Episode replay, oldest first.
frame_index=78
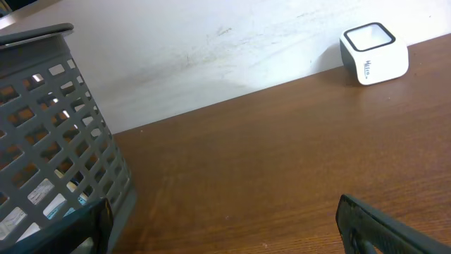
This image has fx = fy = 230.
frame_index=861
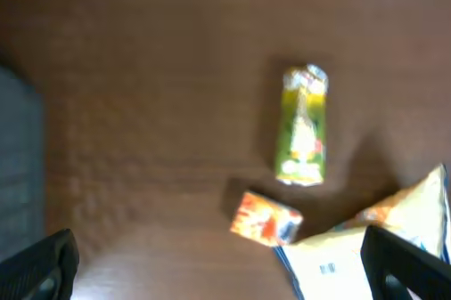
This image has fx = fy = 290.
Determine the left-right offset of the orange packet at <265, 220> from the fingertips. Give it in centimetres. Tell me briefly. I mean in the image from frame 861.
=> Approximately 5.4 cm to the right.
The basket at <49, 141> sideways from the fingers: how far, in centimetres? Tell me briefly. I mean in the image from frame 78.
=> I'd say 19.8 cm to the left.
